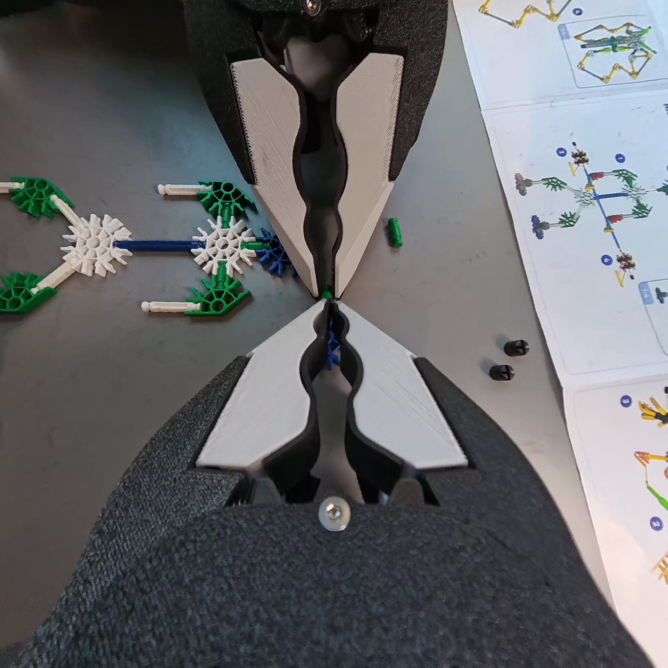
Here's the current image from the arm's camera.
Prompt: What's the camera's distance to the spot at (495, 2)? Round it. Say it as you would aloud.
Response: Twenty-one centimetres

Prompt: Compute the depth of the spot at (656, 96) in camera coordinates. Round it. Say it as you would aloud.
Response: Nineteen centimetres

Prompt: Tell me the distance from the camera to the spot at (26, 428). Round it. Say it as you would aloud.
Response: Fifteen centimetres

